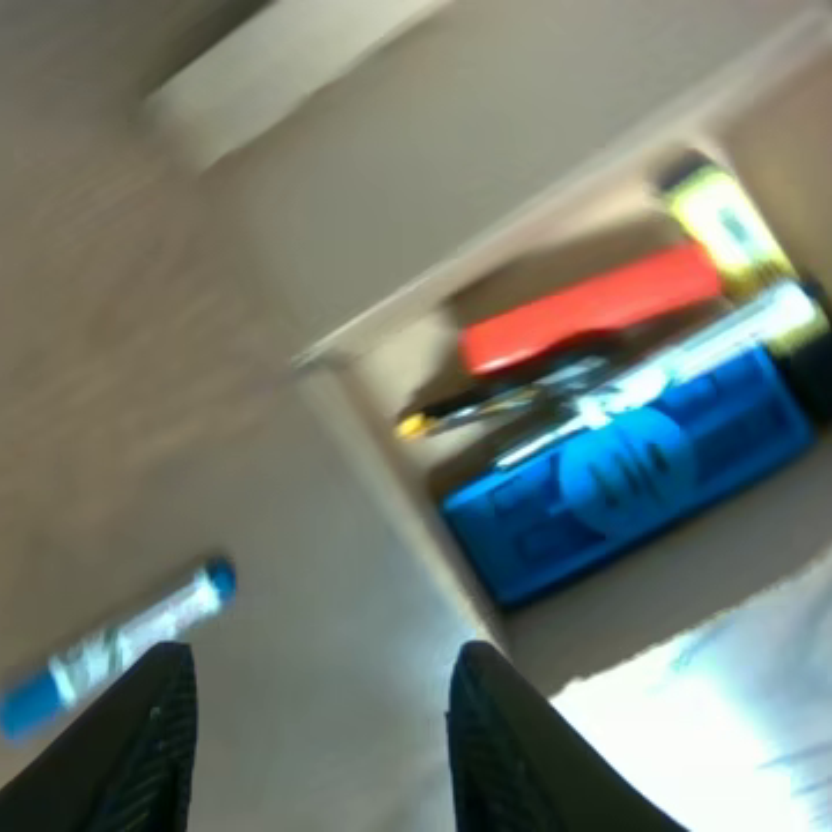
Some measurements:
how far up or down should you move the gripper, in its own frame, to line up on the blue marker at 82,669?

192 millimeters down.

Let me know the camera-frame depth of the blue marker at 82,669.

357 millimeters.

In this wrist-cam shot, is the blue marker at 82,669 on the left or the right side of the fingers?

Left.

